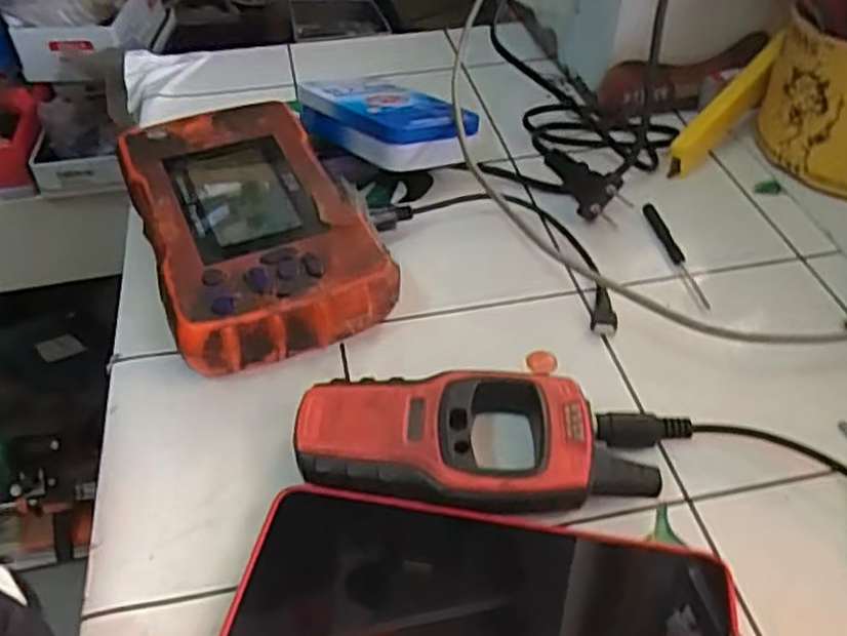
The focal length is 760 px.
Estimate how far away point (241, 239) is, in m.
0.357
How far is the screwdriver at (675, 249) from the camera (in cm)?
38.4
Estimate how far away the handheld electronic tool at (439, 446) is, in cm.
29.0
